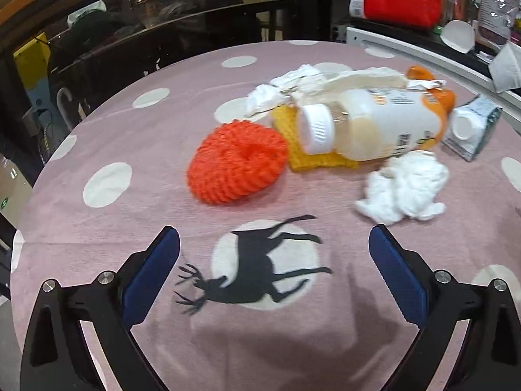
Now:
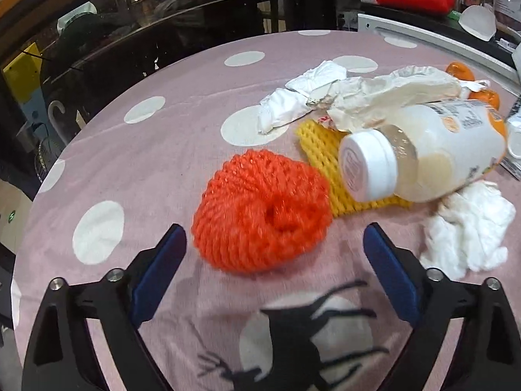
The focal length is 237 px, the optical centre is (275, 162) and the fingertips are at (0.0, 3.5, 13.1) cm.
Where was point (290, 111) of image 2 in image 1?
[270, 100]
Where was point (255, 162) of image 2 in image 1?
[236, 127]
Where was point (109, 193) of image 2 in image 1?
[118, 157]
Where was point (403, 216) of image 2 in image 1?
[350, 174]
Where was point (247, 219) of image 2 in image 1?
[226, 163]
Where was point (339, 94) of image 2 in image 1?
[303, 84]
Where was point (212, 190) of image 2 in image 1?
[204, 143]
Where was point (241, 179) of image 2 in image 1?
[225, 138]
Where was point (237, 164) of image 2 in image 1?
[224, 129]
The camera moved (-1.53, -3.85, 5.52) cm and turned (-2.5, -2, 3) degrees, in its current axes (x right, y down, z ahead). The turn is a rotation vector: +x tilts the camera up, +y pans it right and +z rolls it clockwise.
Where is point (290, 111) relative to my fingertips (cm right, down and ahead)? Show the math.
Match in image 1: (270, 100)
Lens distortion: small
With the camera's turn undone = (270, 100) rotated by (2.5, 2, -3) degrees = (275, 89)
Shift in y = 89 - 111 = -22 px
Pixels from centre = 89 - 162 = -73 px
Depth = (focal length * move down - pixels from centre * move ahead) / shift = (237 * (-3.85) - (-73) * 5.52) / (-22) = (-912.45 - (-402.96)) / (-22) = -509.49 / (-22) = 23.2 cm
Right of the camera = (x - centre x) * depth / focal length = (290 - 275) * 23.2 / 237 = 1.5 cm
Down from the camera = (y - centre y) * depth / focal length = (111 - 162) * 23.2 / 237 = -5.0 cm
Offset = (right, down, depth) - fingertips = (1.5, -5.0, 23.2) - (0.0, 3.5, 13.1) = (1.5, -8.5, 10.1) cm
Is that point where the fingertips would close? no
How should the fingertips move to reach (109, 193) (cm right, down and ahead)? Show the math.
Match in image 1: (118, 157)
Lens distortion: too large to triangulate
Depth by eye ≈ 19.2 cm
Right of the camera ≈ -16.6 cm
Down from the camera ≈ 3.1 cm
Offset = (right, down, depth) - fingertips = (-16.6, 3.1, 19.2) - (0.0, 3.5, 13.1) = (-16.6, -0.4, 6.1) cm
Is that point where the fingertips would close? no
